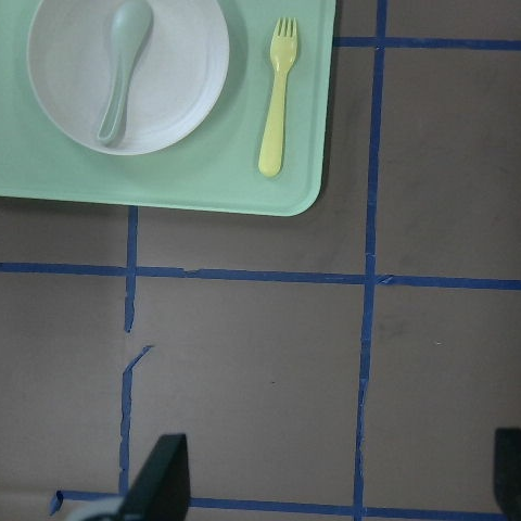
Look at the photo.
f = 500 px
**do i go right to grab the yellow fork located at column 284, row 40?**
nope

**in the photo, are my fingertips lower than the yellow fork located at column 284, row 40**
yep

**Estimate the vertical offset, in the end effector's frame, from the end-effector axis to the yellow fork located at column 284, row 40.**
up 240 mm

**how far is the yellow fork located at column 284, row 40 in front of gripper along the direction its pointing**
362 mm

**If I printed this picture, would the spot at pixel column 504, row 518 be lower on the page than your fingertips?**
yep

